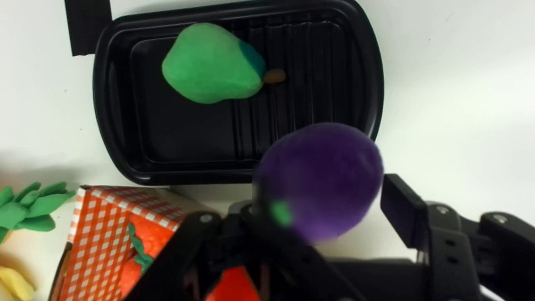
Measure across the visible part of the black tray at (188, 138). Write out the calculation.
Real size ≈ 25.1 cm
Edges: (95, 110), (383, 75)
Size in the image = √((383 - 95)² + (110 - 75)²) = 290 px
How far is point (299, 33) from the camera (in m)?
0.268
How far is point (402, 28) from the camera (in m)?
0.259
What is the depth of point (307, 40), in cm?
26.8
